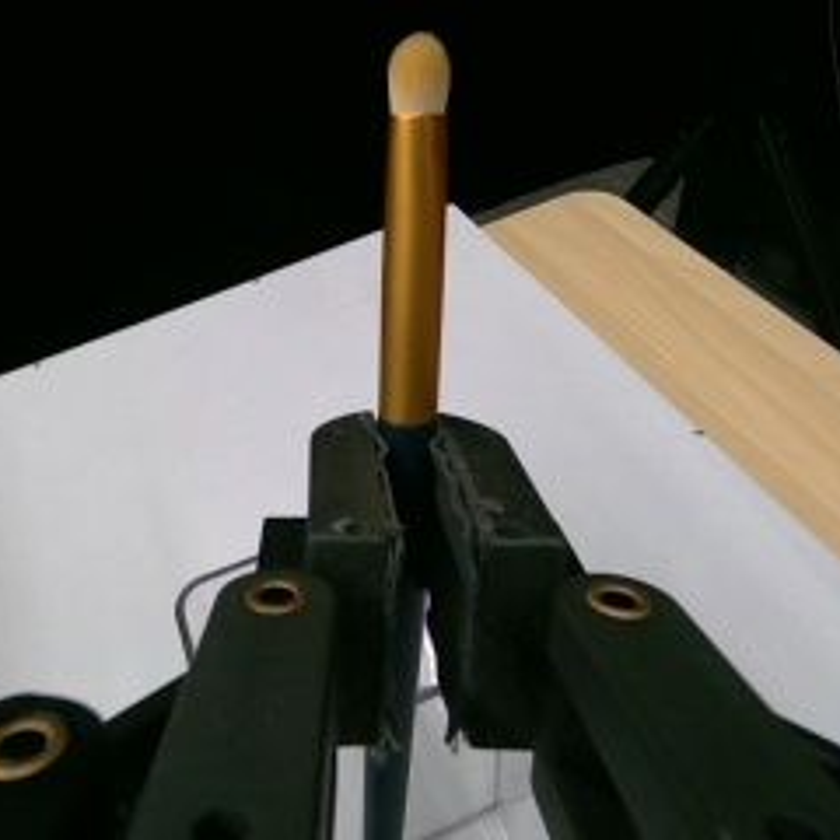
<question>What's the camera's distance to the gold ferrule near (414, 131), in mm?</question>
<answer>86 mm</answer>
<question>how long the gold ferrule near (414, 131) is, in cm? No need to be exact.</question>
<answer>4 cm</answer>
